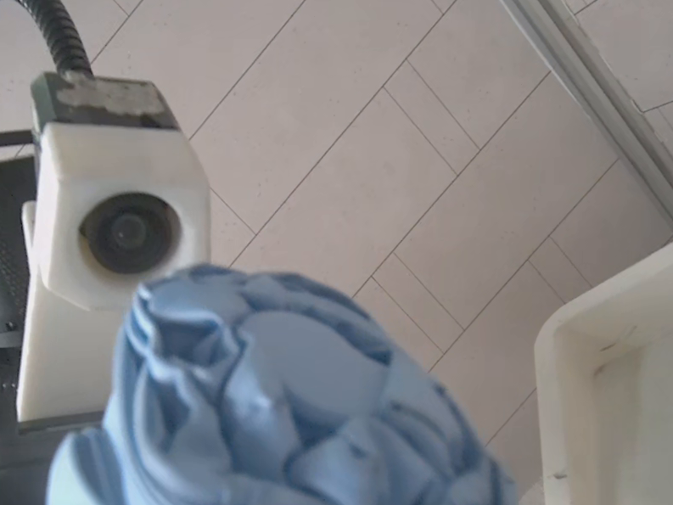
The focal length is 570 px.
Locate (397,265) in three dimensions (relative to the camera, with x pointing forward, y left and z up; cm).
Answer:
(69.6, -6.9, -2.0)

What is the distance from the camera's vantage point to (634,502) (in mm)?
269

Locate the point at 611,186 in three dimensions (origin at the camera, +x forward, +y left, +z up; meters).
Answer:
(0.736, -0.325, 0.065)

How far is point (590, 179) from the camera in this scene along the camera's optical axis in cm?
73.2

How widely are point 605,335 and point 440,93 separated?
15.92 inches

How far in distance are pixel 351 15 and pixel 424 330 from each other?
0.34 m

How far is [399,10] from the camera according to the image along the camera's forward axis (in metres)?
0.69

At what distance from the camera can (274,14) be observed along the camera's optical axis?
67.0cm

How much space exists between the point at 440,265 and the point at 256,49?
1.008 ft

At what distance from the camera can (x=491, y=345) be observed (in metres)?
0.71

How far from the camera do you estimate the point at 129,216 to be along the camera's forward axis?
0.14m

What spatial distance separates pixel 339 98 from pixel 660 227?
42.0 cm

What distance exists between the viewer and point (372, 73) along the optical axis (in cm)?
68.9

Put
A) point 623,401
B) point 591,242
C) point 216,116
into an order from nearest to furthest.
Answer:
point 623,401 < point 216,116 < point 591,242

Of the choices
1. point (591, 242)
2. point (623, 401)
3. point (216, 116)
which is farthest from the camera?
point (591, 242)

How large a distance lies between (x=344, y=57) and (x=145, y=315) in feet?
2.11

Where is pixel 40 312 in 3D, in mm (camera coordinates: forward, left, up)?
(151, 82, -16)

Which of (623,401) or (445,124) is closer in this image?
(623,401)

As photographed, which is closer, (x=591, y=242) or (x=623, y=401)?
(x=623, y=401)

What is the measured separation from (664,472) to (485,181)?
1.550 ft

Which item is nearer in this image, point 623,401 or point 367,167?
point 623,401

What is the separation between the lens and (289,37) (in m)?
0.67

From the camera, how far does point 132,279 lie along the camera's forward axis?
14.8 cm
